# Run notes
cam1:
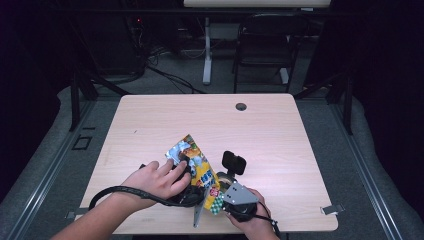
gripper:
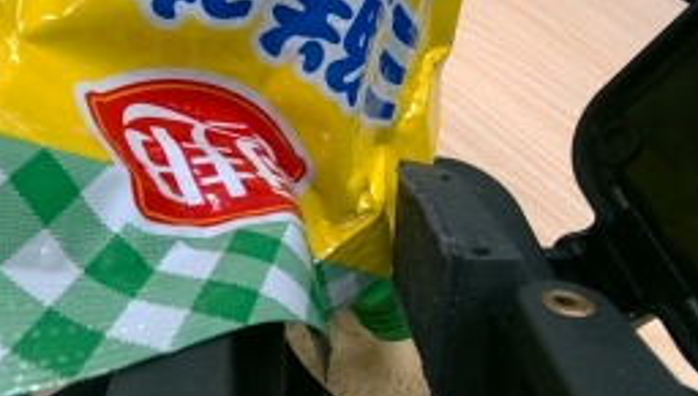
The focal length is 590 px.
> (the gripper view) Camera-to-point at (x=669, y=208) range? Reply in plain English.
Approximately 5.2 in.
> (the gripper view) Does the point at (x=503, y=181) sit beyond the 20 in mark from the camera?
No
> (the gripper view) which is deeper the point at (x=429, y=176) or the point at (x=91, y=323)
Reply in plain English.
That would be the point at (x=429, y=176).
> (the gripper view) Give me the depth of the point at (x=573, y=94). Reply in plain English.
13.9 in or so.
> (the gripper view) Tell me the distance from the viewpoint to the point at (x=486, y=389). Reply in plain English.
Looks like 3.2 in.
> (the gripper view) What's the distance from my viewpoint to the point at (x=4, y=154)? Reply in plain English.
The depth is 2.3 in.
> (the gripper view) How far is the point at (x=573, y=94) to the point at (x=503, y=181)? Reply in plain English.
It's about 4.1 in.
